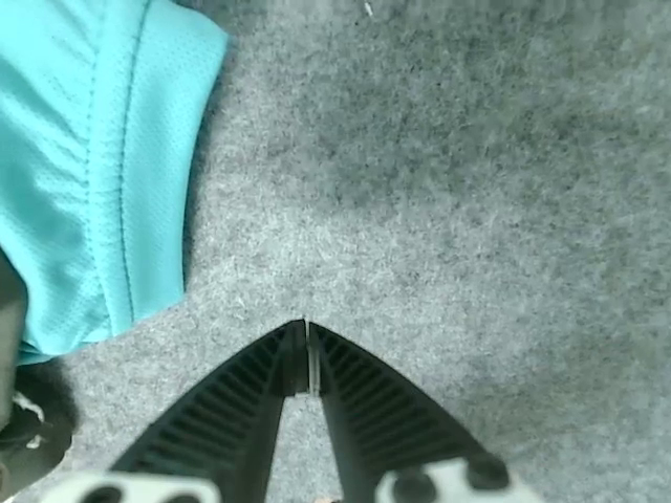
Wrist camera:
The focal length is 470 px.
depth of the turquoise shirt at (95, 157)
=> The turquoise shirt at (95, 157) lies at roughly 11.5 centimeters from the camera.
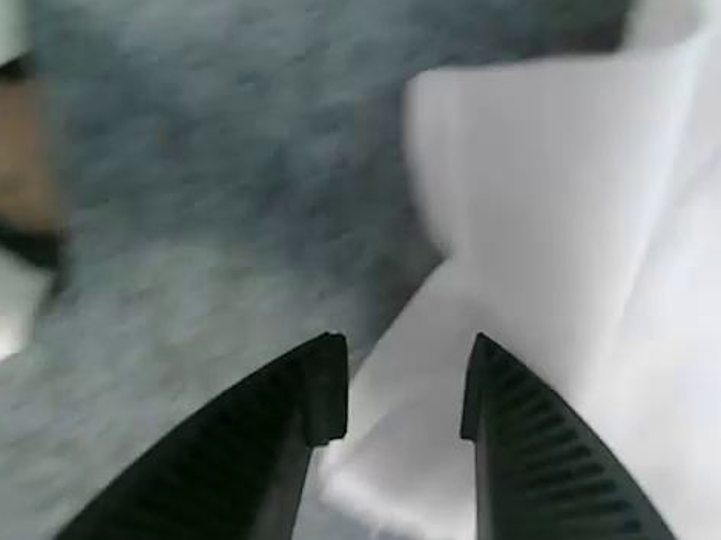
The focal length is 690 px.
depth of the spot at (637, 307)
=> The spot at (637, 307) lies at roughly 13.5 centimeters from the camera.
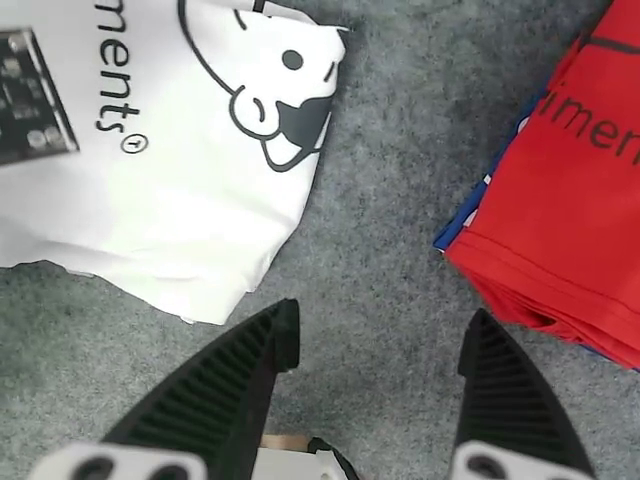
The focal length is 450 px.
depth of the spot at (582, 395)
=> The spot at (582, 395) lies at roughly 27.3 centimeters from the camera.
